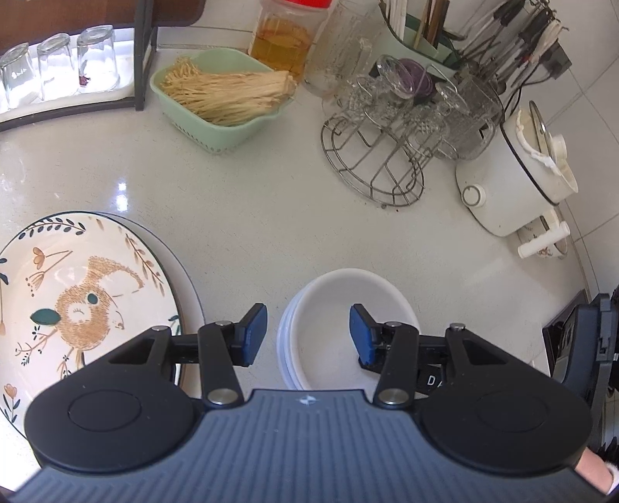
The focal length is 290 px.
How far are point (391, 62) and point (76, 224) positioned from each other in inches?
14.37

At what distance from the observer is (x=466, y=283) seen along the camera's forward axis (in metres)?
0.363

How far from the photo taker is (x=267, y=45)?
0.331m

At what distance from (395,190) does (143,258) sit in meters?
0.318

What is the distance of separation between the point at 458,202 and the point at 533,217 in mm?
142

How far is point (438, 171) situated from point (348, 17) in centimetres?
28.9

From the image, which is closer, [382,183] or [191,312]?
[191,312]

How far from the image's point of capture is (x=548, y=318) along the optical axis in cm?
43.2

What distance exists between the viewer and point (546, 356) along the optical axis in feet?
1.259

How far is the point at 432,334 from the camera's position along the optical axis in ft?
1.001

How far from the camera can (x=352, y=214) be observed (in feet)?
1.097

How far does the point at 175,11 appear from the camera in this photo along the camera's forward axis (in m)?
0.246

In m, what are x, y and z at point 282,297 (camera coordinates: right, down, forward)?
(-0.024, 0.049, 0.261)

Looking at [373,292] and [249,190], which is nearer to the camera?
[373,292]

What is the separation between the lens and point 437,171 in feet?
1.485

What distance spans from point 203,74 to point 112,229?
19.6cm

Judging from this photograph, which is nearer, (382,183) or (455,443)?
(455,443)

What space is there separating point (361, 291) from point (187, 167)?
0.215 meters

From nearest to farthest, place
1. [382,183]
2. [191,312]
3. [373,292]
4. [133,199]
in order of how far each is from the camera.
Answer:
1. [191,312]
2. [373,292]
3. [133,199]
4. [382,183]

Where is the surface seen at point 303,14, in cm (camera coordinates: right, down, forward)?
(-0.8, -29.8, 29.1)

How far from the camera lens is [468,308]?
346mm

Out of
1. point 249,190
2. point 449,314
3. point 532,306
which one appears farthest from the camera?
point 532,306

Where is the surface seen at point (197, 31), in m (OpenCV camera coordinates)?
(-0.180, -0.341, 0.349)
